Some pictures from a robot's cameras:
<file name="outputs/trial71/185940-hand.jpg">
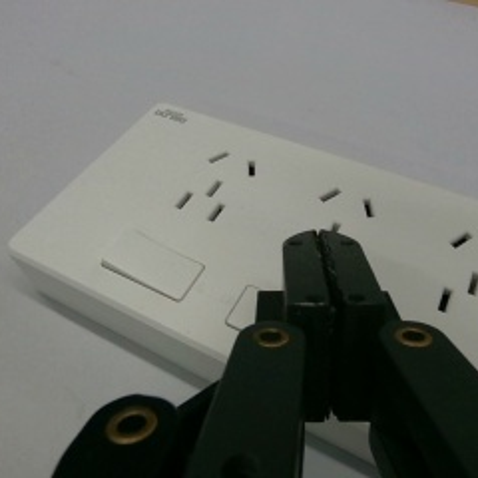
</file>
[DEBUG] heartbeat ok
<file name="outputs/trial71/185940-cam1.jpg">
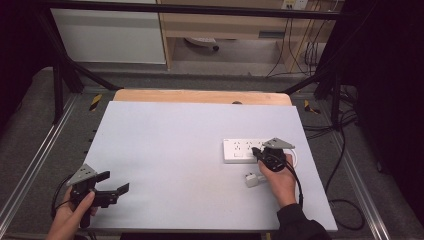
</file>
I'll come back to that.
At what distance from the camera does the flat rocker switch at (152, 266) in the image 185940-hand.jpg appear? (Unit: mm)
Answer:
129
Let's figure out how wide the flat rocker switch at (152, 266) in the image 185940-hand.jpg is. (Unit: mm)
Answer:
14
